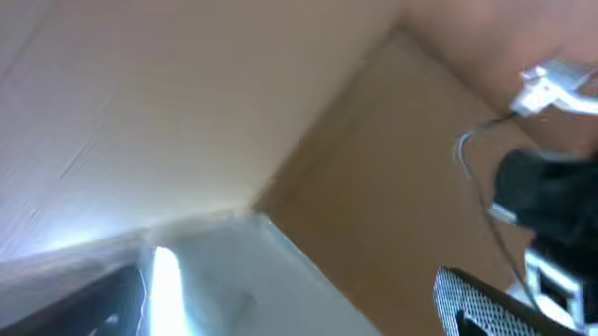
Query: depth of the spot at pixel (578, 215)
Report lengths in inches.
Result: 10.2 in
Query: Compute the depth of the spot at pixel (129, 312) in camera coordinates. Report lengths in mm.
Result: 85 mm
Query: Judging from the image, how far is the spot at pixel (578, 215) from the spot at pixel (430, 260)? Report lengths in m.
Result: 0.726 m
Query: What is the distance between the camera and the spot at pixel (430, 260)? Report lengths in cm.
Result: 92.1 cm
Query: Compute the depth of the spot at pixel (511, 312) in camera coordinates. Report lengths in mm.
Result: 65 mm
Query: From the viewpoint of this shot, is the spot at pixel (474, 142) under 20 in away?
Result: no
